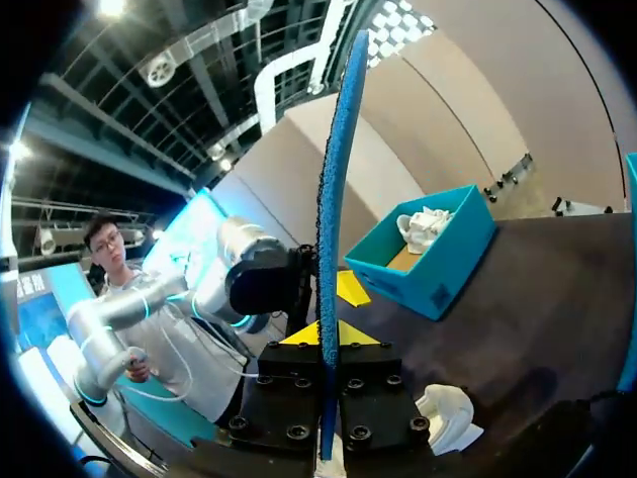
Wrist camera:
What's the depth to the point at <441, 311>?
A. 36 cm
B. 17 cm
Answer: A
What's the depth to the point at <502, 170>?
A. 106 cm
B. 71 cm
C. 159 cm
D. 238 cm
Answer: C
What's the depth to the point at <242, 119>?
A. 537 cm
B. 994 cm
Answer: A
What's the depth to the point at <403, 174>?
A. 195 cm
B. 62 cm
C. 110 cm
Answer: A
What's the depth to the point at <430, 299>?
A. 36 cm
B. 20 cm
Answer: A
